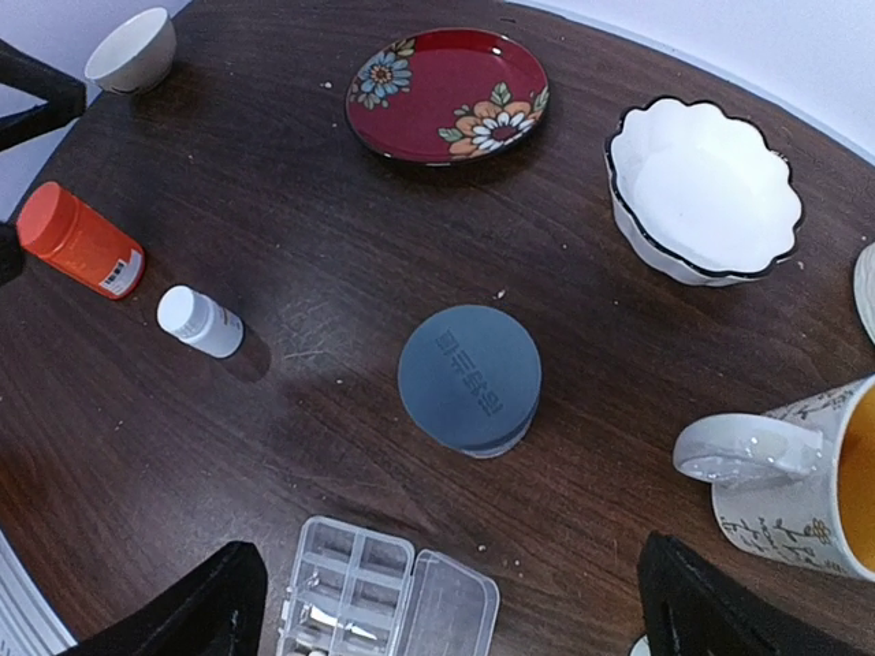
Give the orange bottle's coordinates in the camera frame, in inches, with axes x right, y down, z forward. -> (-10.3, -2.5, 9.4)
